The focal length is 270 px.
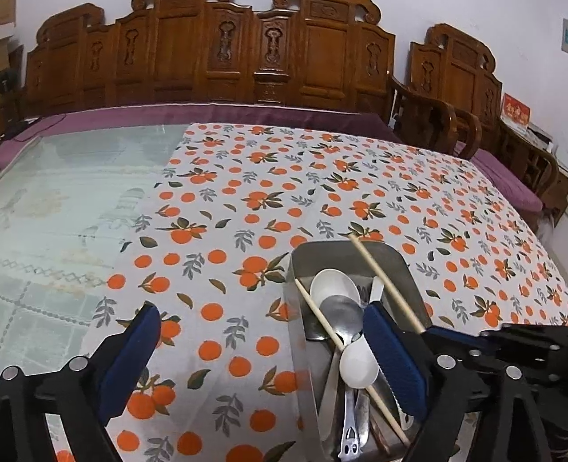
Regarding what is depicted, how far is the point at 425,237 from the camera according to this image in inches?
15.32

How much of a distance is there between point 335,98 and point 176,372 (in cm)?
127.1

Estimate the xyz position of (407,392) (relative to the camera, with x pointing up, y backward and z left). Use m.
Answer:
(-0.051, -0.071, -0.041)

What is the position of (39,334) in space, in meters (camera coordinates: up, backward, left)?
(-0.113, -0.190, 0.262)

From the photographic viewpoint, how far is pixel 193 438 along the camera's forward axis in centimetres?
16.2

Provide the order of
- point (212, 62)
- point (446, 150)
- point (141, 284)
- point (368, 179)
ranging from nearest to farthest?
point (141, 284) < point (368, 179) < point (446, 150) < point (212, 62)

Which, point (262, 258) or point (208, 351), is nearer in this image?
point (208, 351)

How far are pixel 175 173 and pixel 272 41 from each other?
993 mm

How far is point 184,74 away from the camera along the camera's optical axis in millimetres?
1070

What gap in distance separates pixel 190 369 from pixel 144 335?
0.489 feet

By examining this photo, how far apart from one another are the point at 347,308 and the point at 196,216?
0.231 metres

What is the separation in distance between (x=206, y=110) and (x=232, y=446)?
1.113 metres

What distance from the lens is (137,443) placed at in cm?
14.5

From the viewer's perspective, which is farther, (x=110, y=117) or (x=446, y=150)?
(x=110, y=117)

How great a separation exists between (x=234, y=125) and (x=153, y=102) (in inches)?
31.37

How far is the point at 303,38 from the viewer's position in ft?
3.411

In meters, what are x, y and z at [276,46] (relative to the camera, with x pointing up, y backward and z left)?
(0.846, -1.054, 0.018)

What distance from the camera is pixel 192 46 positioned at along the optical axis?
1013mm

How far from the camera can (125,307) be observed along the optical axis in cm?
24.0

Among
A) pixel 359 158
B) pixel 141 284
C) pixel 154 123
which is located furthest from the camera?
pixel 154 123

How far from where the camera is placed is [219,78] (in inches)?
43.18

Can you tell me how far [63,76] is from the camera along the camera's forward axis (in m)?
0.950

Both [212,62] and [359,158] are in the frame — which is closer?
[359,158]
